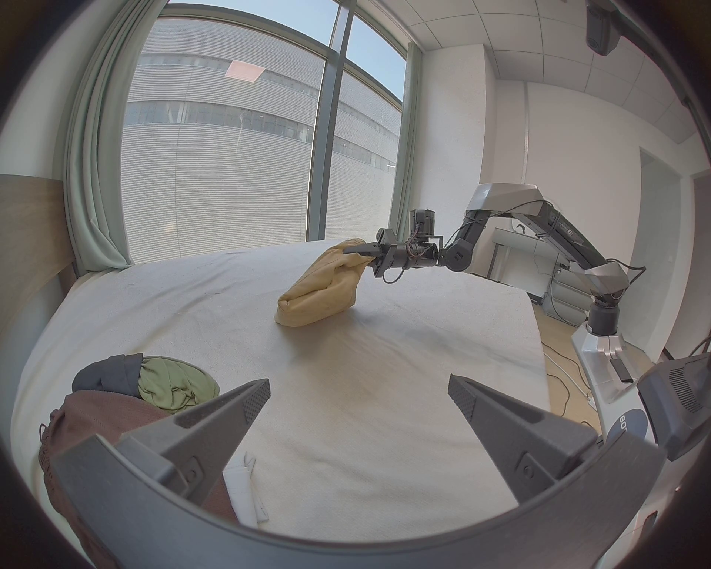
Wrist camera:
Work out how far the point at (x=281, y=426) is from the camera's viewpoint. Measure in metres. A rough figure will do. 0.22 m
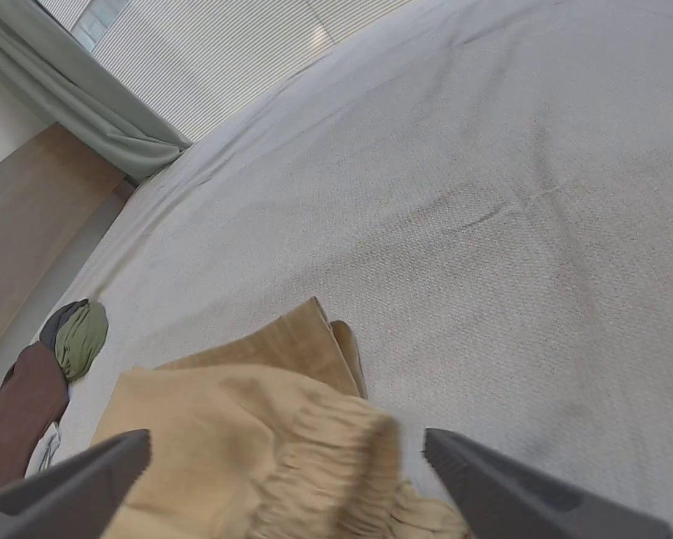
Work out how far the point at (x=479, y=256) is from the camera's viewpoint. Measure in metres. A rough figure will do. 0.15 m
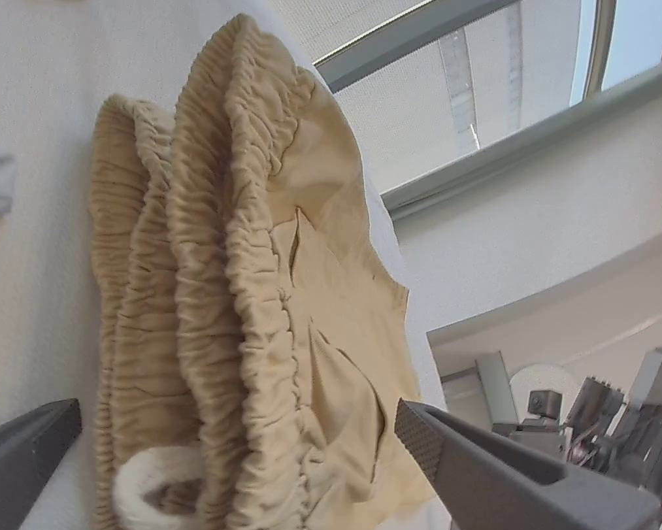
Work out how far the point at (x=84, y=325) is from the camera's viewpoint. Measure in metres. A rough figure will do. 0.07 m
